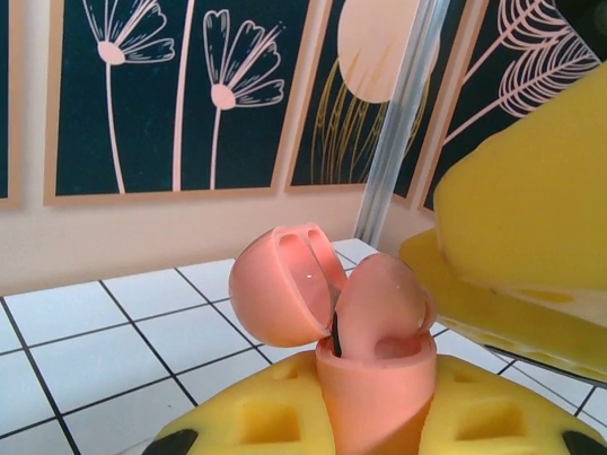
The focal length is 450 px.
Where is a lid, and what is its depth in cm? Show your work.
Position in the image: (287, 281)
Opposite edges: (282, 226), (294, 346)
Apparent size = √((294 − 282)² + (346 − 226)²) = 121 px
Physical size ≈ 2.4 cm
Depth = focal length × physical size / apparent size = 450 × 2.4 / 121 = 8.9 cm
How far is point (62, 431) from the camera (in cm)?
36.0
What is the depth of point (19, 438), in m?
0.346
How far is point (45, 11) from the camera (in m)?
0.428
